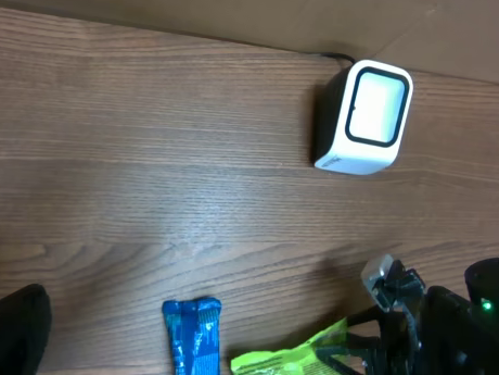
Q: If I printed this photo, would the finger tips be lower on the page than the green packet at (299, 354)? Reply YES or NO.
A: NO
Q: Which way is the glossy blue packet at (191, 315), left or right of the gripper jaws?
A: Left
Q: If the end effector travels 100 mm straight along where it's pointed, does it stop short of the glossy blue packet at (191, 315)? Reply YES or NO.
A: YES
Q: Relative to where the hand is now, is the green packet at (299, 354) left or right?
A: Right
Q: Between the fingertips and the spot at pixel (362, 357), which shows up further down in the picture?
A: The spot at pixel (362, 357)
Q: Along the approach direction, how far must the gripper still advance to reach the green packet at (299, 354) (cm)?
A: 19.2 cm
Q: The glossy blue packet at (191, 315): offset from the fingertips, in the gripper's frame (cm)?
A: Left 4.2 cm, then down 21.7 cm, then forward 19.7 cm
